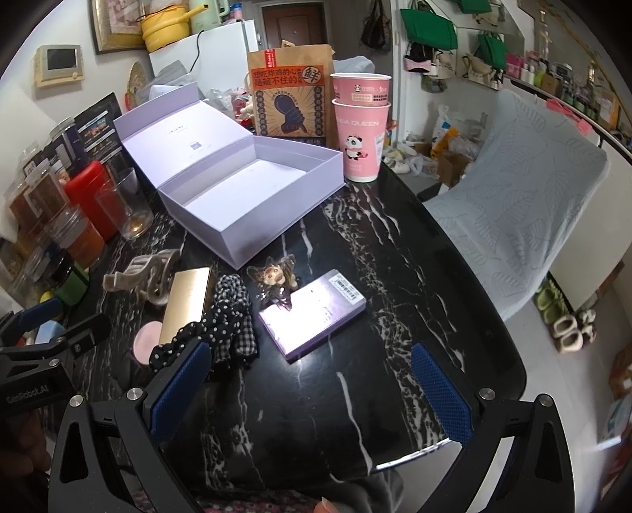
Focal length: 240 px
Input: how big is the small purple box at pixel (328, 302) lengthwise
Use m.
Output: ~0.089m.
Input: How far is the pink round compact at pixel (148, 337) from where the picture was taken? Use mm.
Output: ~202mm.
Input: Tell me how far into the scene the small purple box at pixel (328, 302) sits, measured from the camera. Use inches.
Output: ~8.7in.
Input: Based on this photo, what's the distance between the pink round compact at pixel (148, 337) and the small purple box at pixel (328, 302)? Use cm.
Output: ~18.8cm.
